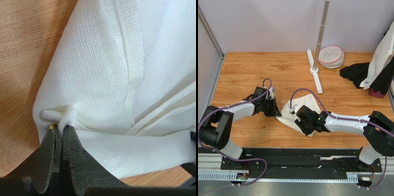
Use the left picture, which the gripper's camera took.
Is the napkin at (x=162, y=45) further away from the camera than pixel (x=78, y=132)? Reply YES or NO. YES
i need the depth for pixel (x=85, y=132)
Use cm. Approximately 17.3 cm
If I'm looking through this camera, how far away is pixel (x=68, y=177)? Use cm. Approximately 7.6 cm
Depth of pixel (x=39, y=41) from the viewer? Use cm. Approximately 13.0 cm
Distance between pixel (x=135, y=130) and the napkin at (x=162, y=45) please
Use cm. Approximately 6.9 cm
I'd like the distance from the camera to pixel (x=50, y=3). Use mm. Approximately 126 mm
